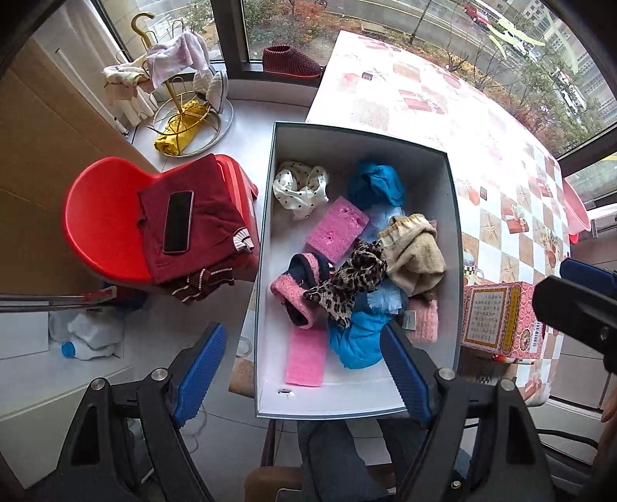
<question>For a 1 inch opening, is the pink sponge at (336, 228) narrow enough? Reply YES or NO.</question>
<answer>NO</answer>
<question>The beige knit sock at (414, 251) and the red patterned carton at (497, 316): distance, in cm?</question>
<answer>It comes to 12.1 centimeters.</answer>
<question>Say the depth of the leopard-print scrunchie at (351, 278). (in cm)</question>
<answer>The camera is 21.5 centimeters from the leopard-print scrunchie at (351, 278).</answer>
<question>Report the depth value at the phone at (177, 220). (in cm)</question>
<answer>Approximately 52.7 centimeters.</answer>
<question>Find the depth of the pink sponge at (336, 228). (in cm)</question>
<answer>It's roughly 27.1 centimeters from the lens.</answer>
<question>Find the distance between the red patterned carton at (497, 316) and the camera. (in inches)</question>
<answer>About 7.2 inches.</answer>
